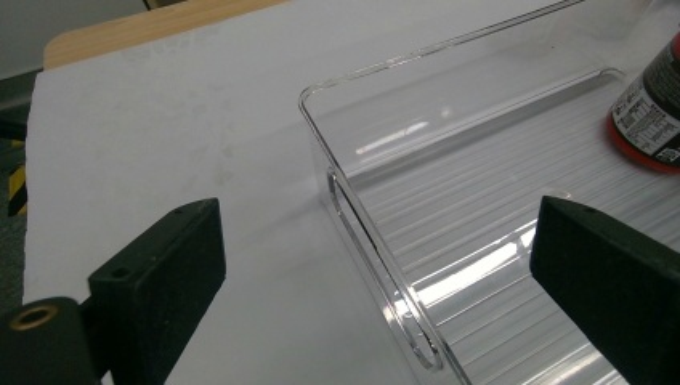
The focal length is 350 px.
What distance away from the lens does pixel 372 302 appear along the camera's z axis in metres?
0.18

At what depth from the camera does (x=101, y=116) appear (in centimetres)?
26.6

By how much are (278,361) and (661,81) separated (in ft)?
0.83

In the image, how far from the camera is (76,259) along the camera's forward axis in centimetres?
20.0

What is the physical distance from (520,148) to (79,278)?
0.28 m

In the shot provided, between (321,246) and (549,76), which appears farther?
(549,76)

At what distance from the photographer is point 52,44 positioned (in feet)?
1.15

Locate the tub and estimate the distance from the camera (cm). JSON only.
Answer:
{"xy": [653, 113], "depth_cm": 19.7}

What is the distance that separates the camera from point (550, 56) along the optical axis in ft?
0.92

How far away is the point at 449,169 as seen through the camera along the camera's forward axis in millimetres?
224

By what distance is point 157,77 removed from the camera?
288 millimetres

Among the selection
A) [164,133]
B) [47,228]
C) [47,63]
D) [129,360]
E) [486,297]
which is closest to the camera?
[129,360]

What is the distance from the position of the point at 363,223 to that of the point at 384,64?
84mm

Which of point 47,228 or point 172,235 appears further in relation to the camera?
point 47,228

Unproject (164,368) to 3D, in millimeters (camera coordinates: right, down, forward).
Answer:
(-34, 35, 67)

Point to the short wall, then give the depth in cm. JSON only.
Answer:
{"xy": [377, 247], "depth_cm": 12.2}

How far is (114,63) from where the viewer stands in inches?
11.86

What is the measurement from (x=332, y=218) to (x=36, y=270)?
17.3 cm

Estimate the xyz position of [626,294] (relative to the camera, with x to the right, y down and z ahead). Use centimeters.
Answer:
(5.6, 2.0, 6.7)

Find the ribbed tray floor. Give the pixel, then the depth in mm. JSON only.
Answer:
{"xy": [483, 225], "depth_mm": 201}
